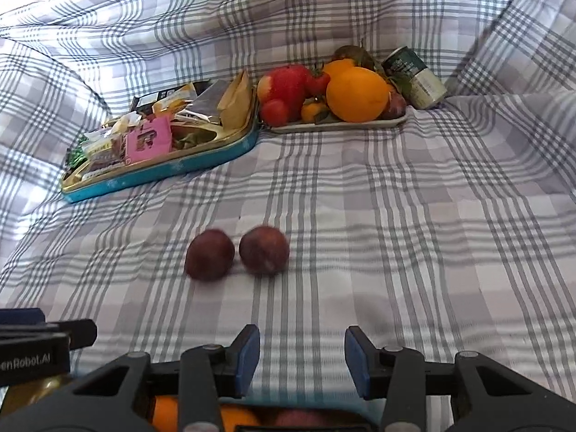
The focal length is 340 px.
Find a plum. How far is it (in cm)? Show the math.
Position in the image: (209, 257)
Endpoints: (204, 281), (216, 228)
Apparent span = sqrt((216 - 204)**2 + (281 - 228)**2) = 54 px
Actual span ~ 4.2 cm
Depth = focal length * actual span / apparent span = 340 * 4.2 / 54 = 26.4 cm
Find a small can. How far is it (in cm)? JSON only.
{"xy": [404, 62], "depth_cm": 41.7}
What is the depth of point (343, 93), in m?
0.356
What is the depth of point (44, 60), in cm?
41.4
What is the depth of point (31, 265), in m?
0.327
